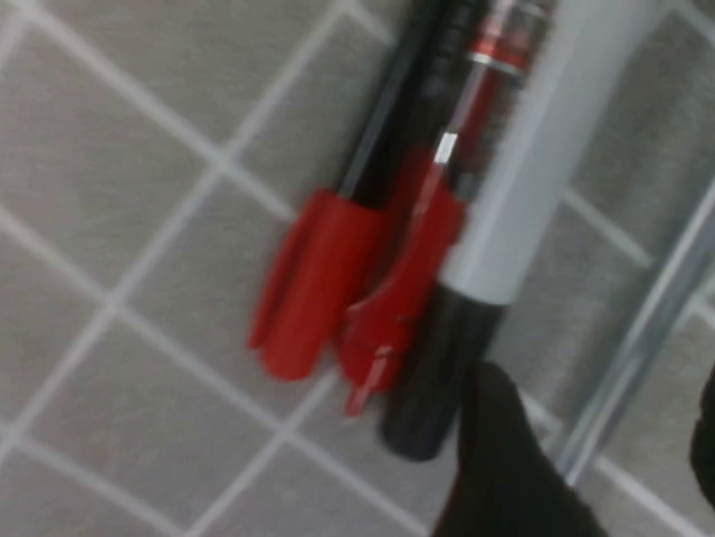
### the depth at the white black-capped marker at [503, 224] (cm)?
13.2 centimetres

### Report the depth value at the pen at [647, 324]. Report lengths in cm.
15.2 centimetres

